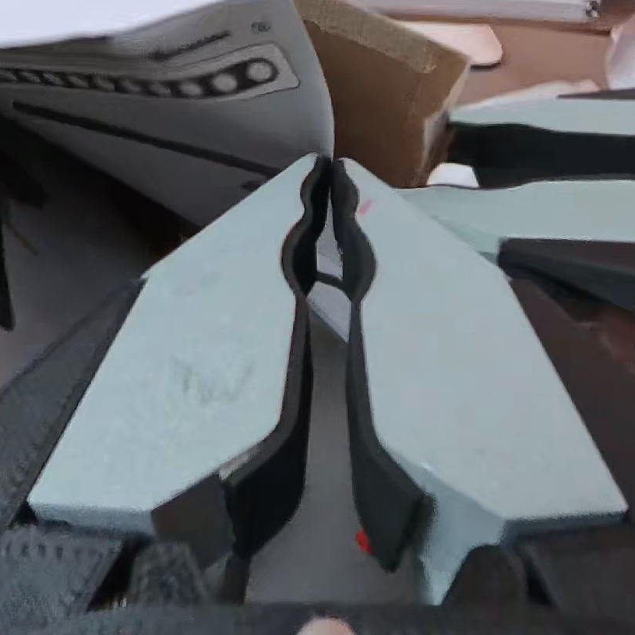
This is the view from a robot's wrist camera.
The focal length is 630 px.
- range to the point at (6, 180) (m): 0.162
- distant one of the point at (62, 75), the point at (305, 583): point at (305, 583)
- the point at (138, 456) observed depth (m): 0.074
